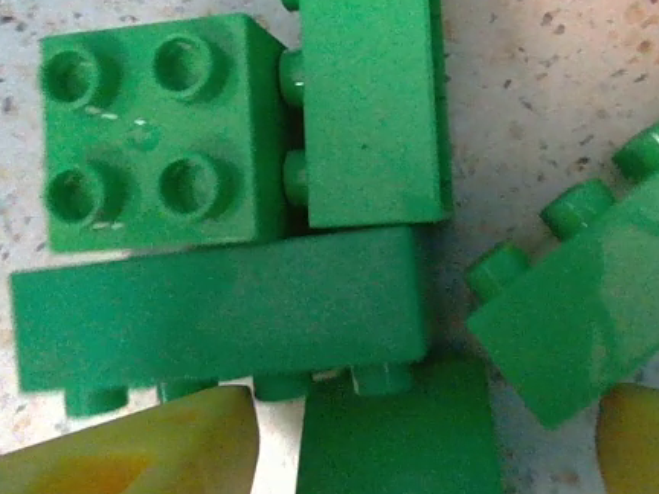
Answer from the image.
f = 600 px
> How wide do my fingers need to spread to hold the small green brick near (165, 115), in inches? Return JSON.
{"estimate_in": 1.3}
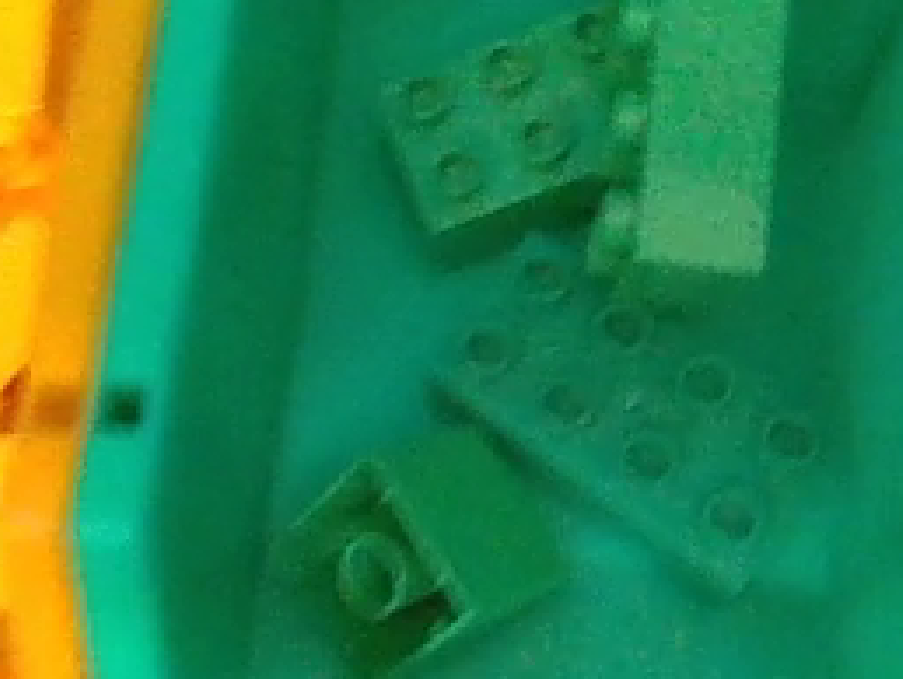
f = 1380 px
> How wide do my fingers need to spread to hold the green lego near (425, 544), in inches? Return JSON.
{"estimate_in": 1.5}
